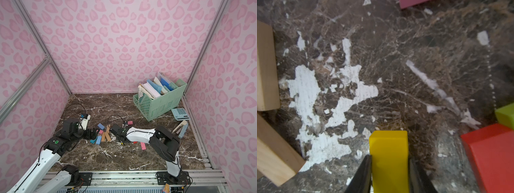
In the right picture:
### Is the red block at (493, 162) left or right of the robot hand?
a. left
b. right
b

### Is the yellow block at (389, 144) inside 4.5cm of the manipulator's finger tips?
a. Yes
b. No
a

